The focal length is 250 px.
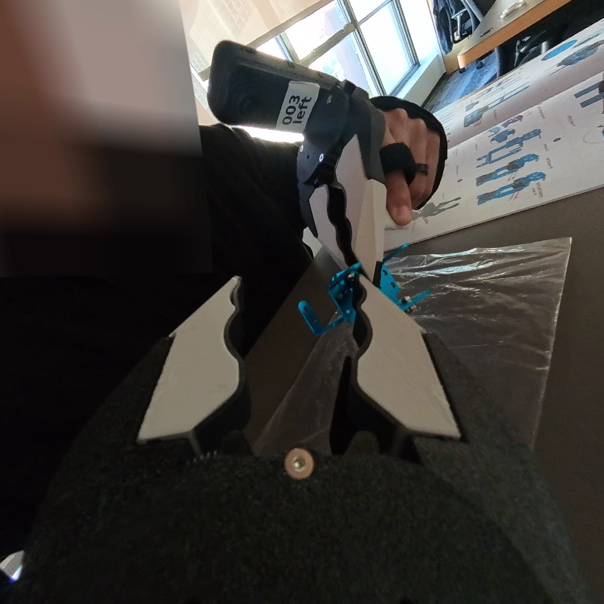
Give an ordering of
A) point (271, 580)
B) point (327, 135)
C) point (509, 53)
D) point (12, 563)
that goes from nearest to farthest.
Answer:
point (271, 580)
point (327, 135)
point (12, 563)
point (509, 53)

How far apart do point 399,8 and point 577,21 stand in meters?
3.83

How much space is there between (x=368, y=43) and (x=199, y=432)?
4.37 meters

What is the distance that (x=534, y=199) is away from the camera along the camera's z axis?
22.3 centimetres

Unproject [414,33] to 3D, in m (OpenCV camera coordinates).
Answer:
(1.532, -3.662, 3.461)

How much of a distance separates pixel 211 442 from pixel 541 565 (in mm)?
68

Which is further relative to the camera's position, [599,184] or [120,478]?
[599,184]

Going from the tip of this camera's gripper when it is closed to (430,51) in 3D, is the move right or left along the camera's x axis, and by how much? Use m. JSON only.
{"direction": "right", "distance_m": 1.802}

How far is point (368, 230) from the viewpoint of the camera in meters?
0.16

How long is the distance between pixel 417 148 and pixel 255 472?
9.54 inches

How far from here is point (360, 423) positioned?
0.07 metres

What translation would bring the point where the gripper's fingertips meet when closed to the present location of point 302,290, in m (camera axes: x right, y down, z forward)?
(0.002, -0.002, 0.218)

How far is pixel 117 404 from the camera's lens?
0.07 meters

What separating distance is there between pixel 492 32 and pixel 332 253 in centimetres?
97.8

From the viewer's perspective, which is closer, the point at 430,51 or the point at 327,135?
the point at 327,135

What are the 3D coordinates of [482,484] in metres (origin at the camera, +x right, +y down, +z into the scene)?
(0.037, 0.037, 0.052)

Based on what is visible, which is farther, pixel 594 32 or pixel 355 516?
pixel 594 32

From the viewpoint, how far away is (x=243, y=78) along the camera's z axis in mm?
164

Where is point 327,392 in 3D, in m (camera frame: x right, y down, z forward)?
(0.022, 0.078, 0.219)

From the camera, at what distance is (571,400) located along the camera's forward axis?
0.411ft

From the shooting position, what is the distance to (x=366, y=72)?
3.03 metres

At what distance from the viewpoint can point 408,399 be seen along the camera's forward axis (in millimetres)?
68

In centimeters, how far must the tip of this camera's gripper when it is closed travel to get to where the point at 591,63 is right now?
44.1

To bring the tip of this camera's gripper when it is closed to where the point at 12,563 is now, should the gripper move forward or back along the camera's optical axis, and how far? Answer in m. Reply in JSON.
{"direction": "forward", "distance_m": 0.077}

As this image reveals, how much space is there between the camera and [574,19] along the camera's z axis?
624 millimetres

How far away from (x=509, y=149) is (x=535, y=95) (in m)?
0.11

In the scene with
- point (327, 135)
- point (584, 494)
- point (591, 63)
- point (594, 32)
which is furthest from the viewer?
point (594, 32)
